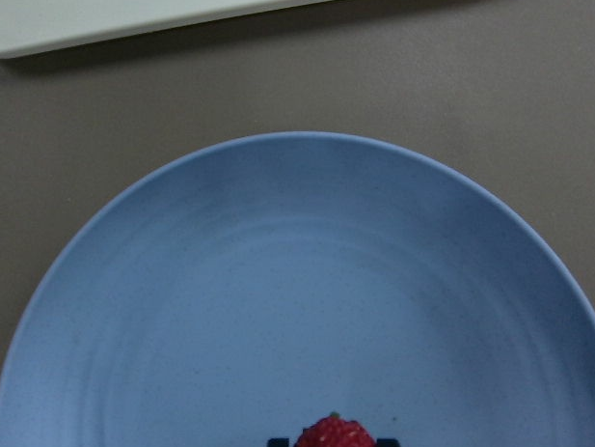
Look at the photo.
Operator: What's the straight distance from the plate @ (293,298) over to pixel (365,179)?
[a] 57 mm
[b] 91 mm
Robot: a
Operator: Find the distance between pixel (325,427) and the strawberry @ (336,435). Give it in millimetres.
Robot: 5 mm.
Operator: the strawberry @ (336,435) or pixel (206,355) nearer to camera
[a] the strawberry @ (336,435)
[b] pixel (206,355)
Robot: a
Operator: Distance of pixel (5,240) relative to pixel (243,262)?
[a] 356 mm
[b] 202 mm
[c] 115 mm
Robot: c
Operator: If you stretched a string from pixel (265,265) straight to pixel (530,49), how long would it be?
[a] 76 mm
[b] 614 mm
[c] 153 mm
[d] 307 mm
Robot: c
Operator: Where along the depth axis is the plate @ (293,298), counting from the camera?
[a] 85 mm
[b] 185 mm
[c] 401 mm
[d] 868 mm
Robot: b
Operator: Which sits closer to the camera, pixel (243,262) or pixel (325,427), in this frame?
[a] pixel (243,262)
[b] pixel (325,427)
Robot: b
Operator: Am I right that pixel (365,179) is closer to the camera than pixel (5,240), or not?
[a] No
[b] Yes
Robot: b
